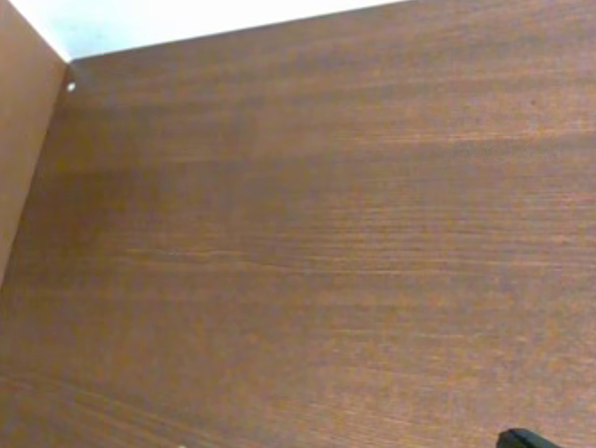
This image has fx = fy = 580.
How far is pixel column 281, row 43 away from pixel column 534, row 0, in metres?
0.21
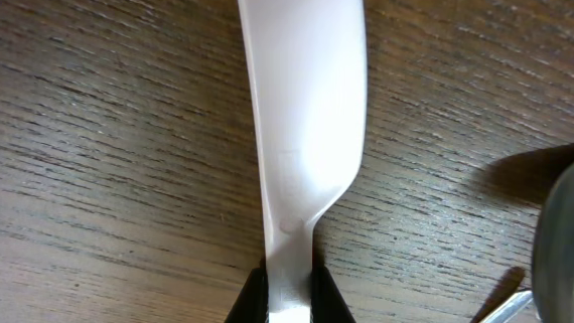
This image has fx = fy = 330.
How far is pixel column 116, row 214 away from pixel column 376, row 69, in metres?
0.07
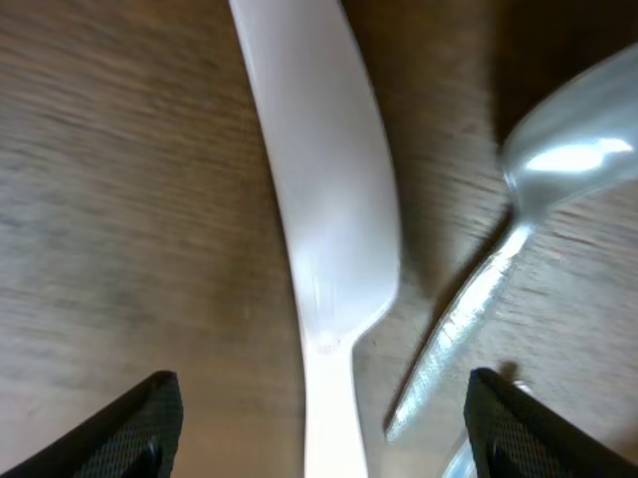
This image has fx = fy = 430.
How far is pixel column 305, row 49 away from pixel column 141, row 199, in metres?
0.04
